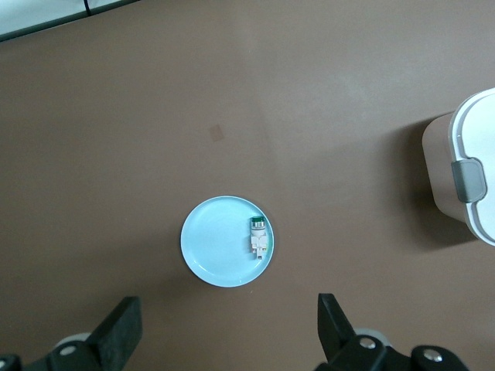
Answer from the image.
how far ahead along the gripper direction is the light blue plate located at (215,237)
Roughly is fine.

43cm.

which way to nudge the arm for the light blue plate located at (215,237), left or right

Left.

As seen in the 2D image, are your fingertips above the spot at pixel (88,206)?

No.

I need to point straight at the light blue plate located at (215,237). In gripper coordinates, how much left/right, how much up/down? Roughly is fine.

Left: 6cm, then down: 7cm.

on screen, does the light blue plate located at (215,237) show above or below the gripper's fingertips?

Above.

